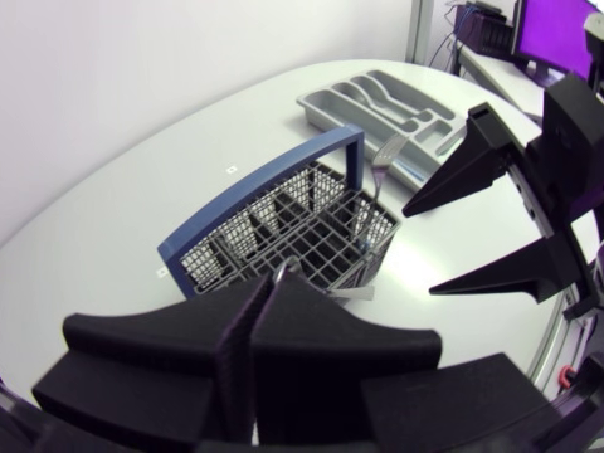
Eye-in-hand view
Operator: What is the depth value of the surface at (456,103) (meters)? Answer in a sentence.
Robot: The range from the camera to the surface at (456,103) is 0.664 meters.
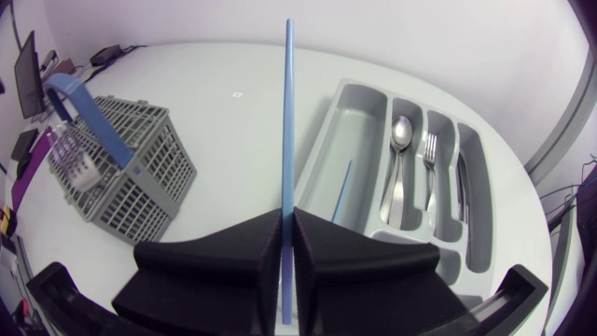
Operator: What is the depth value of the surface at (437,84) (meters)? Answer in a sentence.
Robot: The range from the camera to the surface at (437,84) is 0.478 meters.
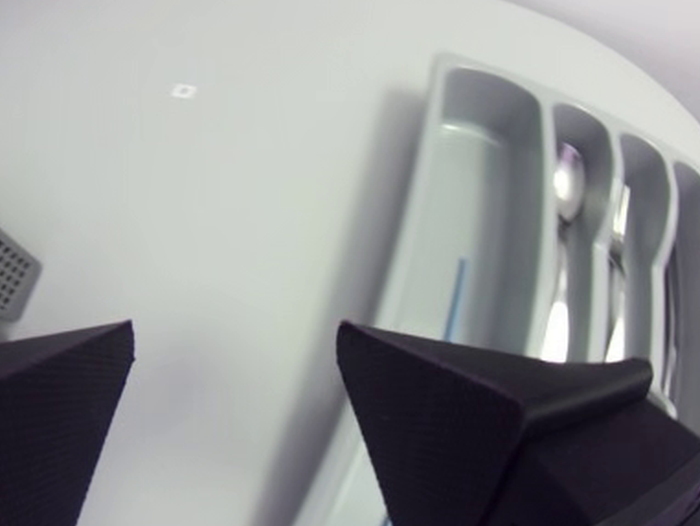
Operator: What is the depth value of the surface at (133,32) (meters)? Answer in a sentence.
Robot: The range from the camera to the surface at (133,32) is 0.337 meters.
